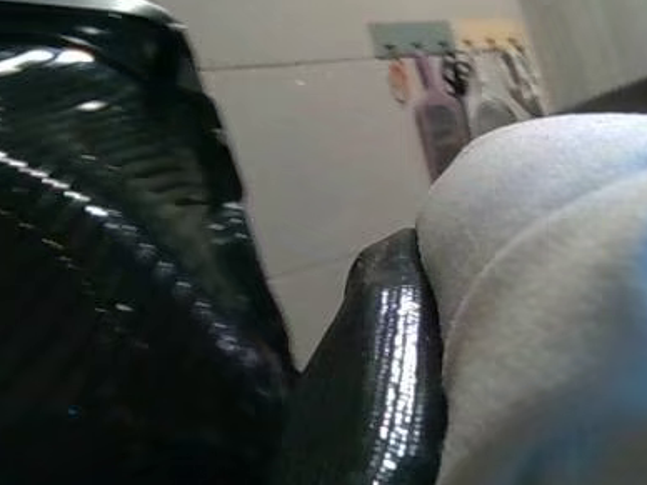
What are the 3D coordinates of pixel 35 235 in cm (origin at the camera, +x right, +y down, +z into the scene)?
(-16.6, -0.5, 41.0)

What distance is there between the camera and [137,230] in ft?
1.438

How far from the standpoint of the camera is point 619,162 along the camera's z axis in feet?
0.209

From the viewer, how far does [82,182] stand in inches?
17.27

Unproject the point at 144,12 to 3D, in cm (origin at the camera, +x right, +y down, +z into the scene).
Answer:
(-13.8, -17.9, 52.7)

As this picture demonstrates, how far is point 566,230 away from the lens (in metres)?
0.060

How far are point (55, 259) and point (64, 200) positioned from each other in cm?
3.7

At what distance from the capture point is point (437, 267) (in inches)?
2.90

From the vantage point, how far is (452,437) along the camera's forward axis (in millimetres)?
62

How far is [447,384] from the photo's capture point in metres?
0.063

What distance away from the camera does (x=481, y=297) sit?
6.3 centimetres

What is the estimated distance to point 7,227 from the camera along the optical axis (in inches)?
16.01

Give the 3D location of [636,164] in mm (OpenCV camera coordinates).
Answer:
(30, -8, 63)
